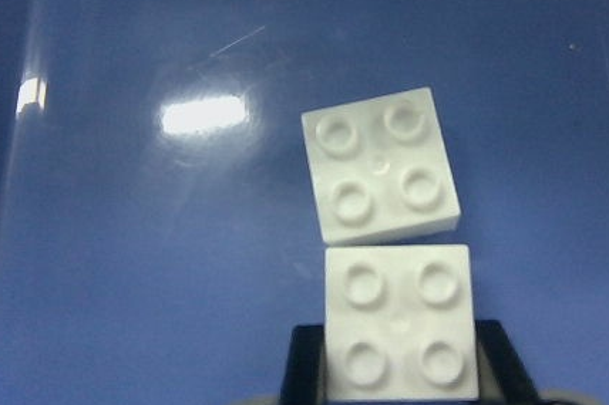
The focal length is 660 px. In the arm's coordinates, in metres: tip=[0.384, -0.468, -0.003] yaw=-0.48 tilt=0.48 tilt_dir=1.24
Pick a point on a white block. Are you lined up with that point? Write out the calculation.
White block: pixel (383, 186)
Where the gripper would land: (395, 364)
Offset right in the image ≈ 0.000 m
Offset up in the image ≈ 0.037 m
Image right, in the arm's axes = (cos(yaw), sin(yaw)) = (cos(-0.48), sin(-0.48)) = (0.887, -0.462)
Image up, in the arm's axes = (-sin(yaw), cos(yaw)) = (0.462, 0.887)
Move = offset right × image right + offset up × image up = 0.000 × (0.887, -0.462) + 0.037 × (0.462, 0.887) = (0.017, 0.033) m
Goal = tip + move = (0.384, -0.468) + (0.017, 0.033) = (0.401, -0.435) m
Length of the move = √(0.017² + 0.033²) = 0.037 m
Lined up (within 0.02 m)? 0.037 ≥ 0.02, so no
